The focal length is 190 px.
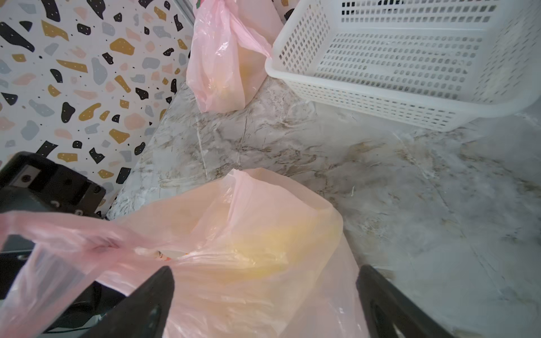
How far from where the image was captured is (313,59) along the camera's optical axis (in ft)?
1.409

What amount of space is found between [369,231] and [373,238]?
1.1 centimetres

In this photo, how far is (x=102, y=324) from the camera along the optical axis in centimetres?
6.1

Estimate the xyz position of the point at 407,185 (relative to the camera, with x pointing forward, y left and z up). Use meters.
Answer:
(0.289, -0.215, -0.025)

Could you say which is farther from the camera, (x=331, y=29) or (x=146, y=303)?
(x=331, y=29)

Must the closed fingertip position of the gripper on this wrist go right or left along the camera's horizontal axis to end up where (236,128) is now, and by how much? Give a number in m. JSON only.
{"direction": "left", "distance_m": 0.075}

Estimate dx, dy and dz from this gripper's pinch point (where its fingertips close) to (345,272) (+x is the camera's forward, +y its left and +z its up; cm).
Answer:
(18.0, -11.4, -9.1)

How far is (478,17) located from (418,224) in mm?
339

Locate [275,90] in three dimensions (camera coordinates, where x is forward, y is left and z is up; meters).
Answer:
(0.468, -0.024, 0.178)

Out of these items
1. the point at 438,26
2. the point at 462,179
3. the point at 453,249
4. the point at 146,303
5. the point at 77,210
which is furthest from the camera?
the point at 438,26

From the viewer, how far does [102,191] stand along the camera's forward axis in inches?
8.08

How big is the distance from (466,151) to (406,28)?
254 millimetres

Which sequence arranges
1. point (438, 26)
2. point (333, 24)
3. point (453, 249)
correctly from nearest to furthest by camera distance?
point (453, 249)
point (438, 26)
point (333, 24)

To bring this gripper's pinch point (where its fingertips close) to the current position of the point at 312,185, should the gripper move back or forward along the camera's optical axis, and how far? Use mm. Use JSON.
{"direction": "forward", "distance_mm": 252}

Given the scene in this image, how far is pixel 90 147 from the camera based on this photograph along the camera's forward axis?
0.567 metres

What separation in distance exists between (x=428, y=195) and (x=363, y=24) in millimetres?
357

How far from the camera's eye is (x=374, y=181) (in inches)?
12.15

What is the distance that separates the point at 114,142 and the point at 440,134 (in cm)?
82.6

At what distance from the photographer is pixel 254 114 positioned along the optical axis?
0.468 m

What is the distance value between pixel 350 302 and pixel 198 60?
0.473 metres

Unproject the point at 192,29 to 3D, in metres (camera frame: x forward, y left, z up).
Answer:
(0.713, 0.280, 0.486)

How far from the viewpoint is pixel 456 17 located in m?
0.328

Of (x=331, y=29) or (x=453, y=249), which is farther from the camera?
(x=331, y=29)

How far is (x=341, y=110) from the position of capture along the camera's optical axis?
378 millimetres

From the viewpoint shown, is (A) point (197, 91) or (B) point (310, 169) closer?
(B) point (310, 169)

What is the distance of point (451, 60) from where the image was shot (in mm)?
322

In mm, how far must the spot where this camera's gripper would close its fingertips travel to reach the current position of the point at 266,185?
99
